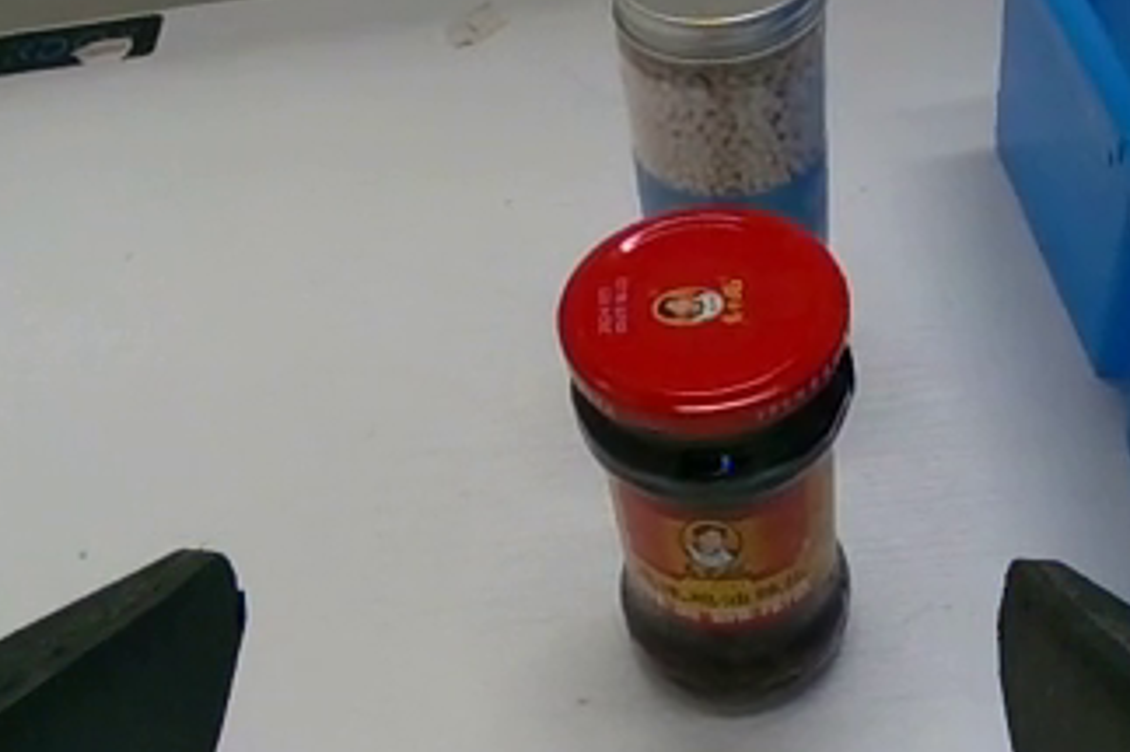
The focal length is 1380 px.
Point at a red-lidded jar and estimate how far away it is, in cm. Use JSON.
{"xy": [704, 323], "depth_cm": 30.6}
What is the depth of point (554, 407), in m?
0.475
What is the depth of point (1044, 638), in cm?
13.2
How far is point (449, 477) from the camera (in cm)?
45.9
